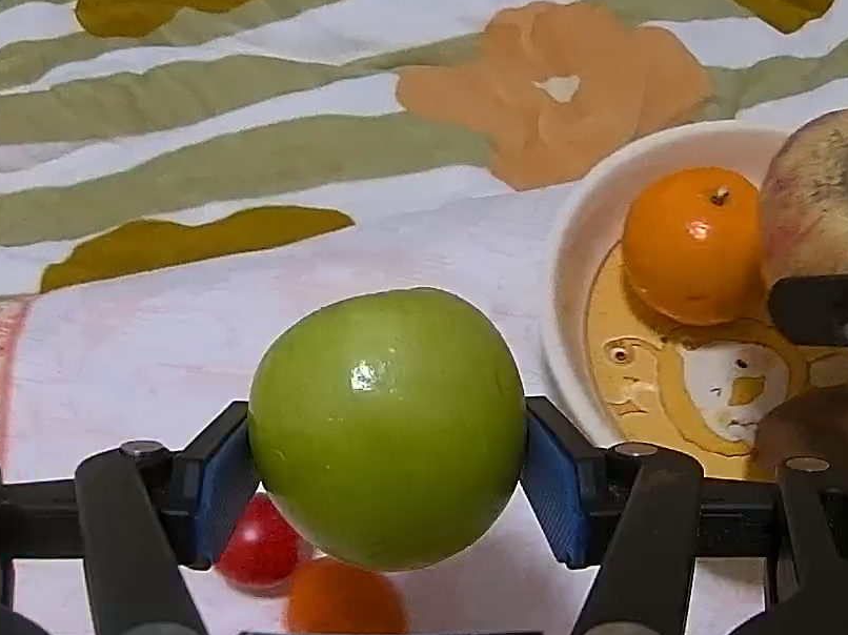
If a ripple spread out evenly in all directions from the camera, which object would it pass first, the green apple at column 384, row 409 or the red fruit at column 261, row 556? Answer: the green apple
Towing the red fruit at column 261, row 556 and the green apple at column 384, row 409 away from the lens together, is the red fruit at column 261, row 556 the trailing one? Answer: no
